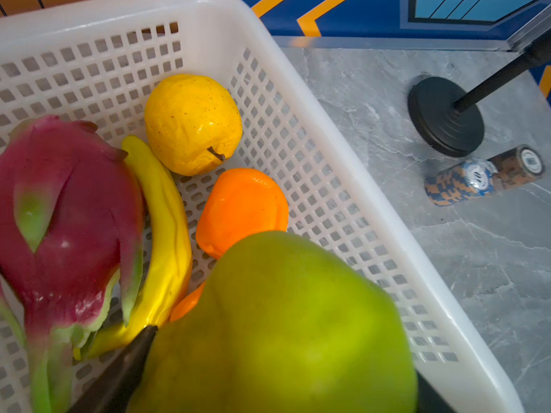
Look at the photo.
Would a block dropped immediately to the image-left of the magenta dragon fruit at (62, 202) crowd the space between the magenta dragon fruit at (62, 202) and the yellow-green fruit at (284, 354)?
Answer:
no
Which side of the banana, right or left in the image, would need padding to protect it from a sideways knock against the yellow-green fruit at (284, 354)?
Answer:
right
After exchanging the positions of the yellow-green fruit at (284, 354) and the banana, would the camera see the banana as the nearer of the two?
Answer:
yes
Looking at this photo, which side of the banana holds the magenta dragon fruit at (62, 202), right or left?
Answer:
left
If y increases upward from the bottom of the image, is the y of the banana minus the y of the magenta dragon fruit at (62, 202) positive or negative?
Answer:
negative
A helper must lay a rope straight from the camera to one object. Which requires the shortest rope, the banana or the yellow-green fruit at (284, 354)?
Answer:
the yellow-green fruit
